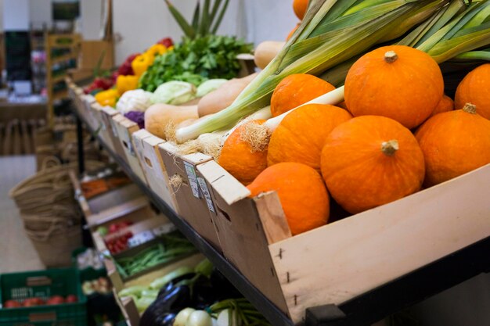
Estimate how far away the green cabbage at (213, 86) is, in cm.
231.2
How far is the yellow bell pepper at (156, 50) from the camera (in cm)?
347.9
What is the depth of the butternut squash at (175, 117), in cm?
191.2
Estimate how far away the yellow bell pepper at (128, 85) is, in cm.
327.2
